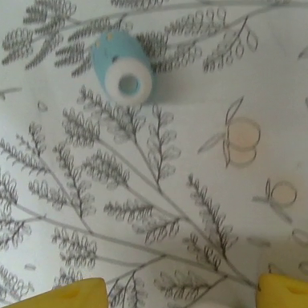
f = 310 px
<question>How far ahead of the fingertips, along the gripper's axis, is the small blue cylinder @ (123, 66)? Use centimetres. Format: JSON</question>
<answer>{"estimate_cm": 1.3}</answer>
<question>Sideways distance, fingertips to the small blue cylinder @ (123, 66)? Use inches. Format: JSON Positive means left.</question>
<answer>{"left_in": 0.6}</answer>
